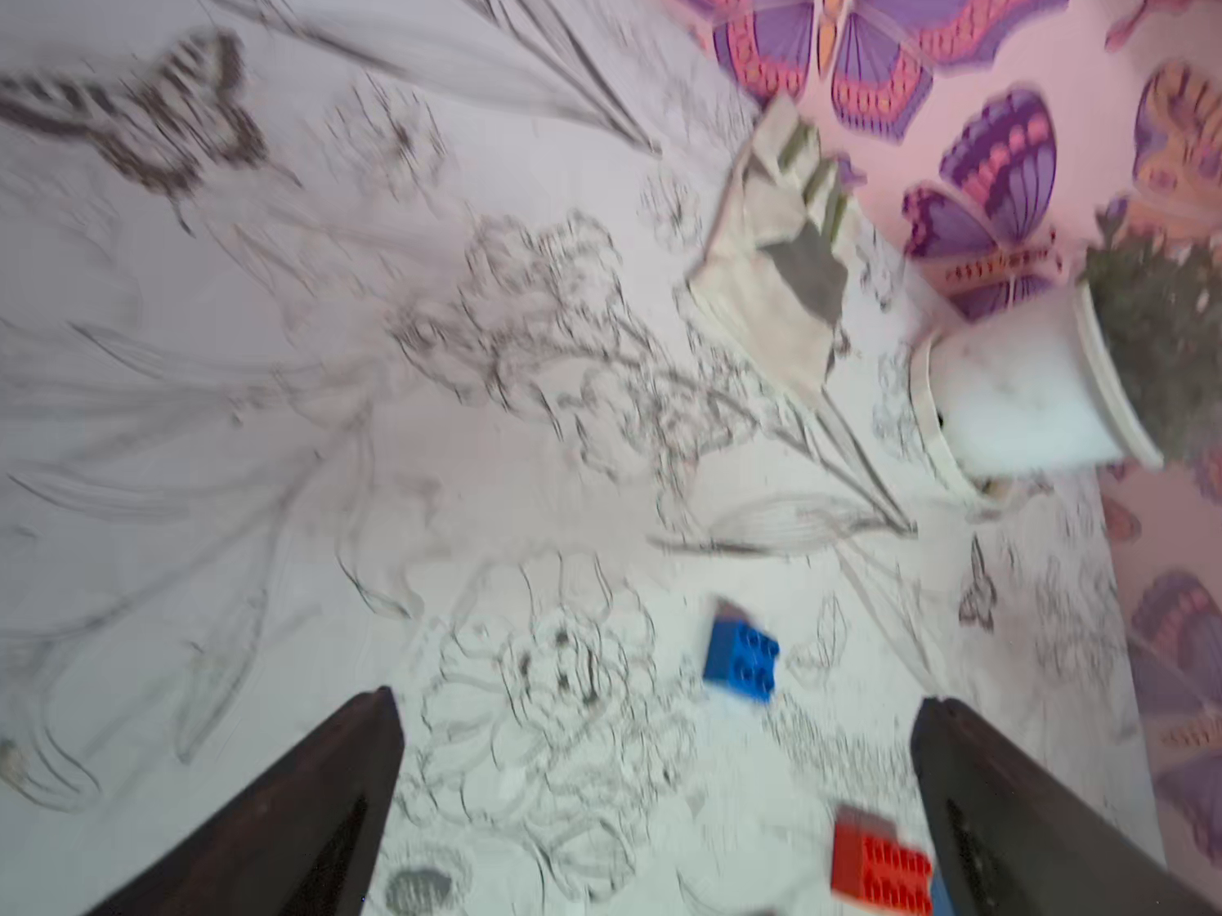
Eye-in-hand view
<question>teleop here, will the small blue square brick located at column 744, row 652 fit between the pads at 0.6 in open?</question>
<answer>No</answer>
